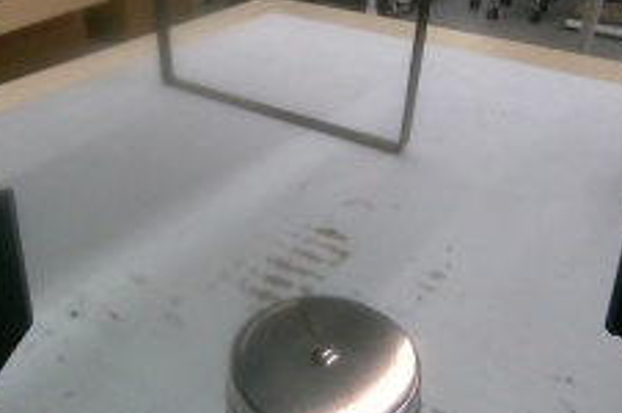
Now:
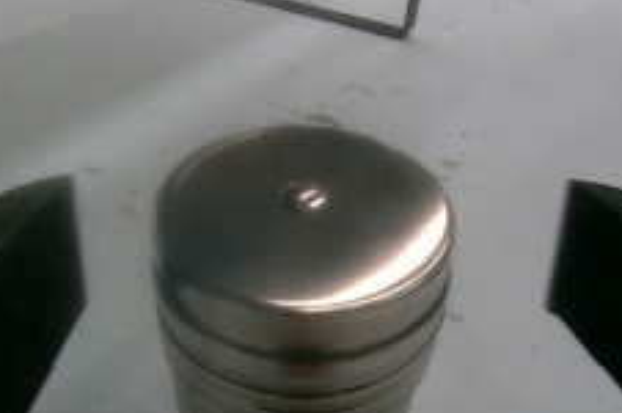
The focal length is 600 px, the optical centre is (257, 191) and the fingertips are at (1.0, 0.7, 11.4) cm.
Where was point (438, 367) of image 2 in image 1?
out of view
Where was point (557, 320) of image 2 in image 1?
out of view
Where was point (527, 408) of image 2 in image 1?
out of view
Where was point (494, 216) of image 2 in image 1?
[472, 322]
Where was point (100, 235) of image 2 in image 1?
[150, 340]
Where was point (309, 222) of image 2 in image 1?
[327, 373]
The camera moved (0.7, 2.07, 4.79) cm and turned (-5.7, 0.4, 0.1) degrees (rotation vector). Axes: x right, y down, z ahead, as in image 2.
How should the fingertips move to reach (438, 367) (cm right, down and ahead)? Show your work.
Match in image 1: out of view, so can't triangulate
Estimated depth ≈ 15.3 cm
Right of the camera = (x - centre x) × depth / focal length = (438 - 257) × 15.3 / 600 = 4.6 cm
Down from the camera = (y - centre y) × depth / focal length = (367 - 191) × 15.3 / 600 = 4.5 cm
Offset = (right, down, depth) - fingertips = (4.6, 4.5, 15.3) - (1.0, 0.7, 11.4) = (3.6, 3.8, 3.9) cm
If I closed now, would that point be between the fingertips? no
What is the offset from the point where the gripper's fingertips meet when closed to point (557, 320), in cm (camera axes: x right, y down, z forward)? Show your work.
Match in image 1: out of view, so can't triangulate
Estimated depth ≈ 16.5 cm
Right of the camera = (x - centre x) × depth / focal length = (557 - 257) × 16.5 / 600 = 8.2 cm
Down from the camera = (y - centre y) × depth / focal length = (320 - 191) × 16.5 / 600 = 3.5 cm
Offset = (right, down, depth) - fingertips = (8.2, 3.5, 16.5) - (1.0, 0.7, 11.4) = (7.2, 2.8, 5.1) cm
If I closed now, would that point be between the fingertips? no
